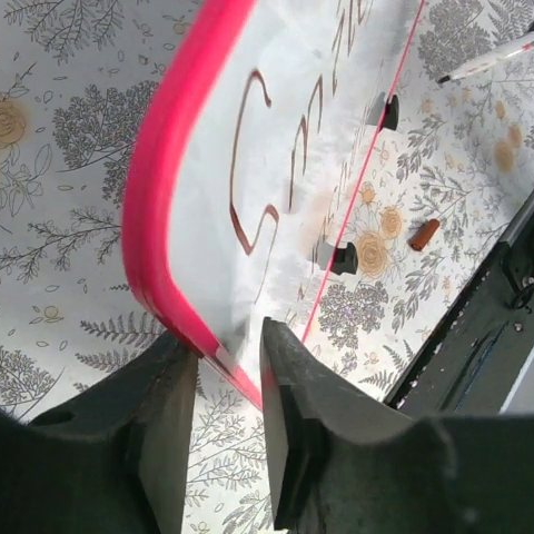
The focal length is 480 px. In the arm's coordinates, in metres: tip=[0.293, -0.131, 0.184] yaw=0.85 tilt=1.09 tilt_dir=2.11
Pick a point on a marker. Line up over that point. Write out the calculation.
Marker: pixel (533, 41)
Where the gripper would land: (90, 333)
Error right in the picture ≈ 0.188 m
Error up in the picture ≈ 0.159 m
Picture right, in the arm's axes = (cos(yaw), sin(yaw)) = (cos(0.85), sin(0.85)) = (0.660, 0.751)
Picture up, in the arm's axes = (-sin(yaw), cos(yaw)) = (-0.751, 0.660)
Move = error right · picture right + error up · picture up = 0.188 · (0.660, 0.751) + 0.159 · (-0.751, 0.660) = (0.005, 0.246) m
Target = tip + move = (0.293, -0.131) + (0.005, 0.246) = (0.298, 0.115) m
Length of the move = √(0.005² + 0.246²) = 0.246 m
Lined up already (within 0.02 m)? 0.246 ≥ 0.02, so no
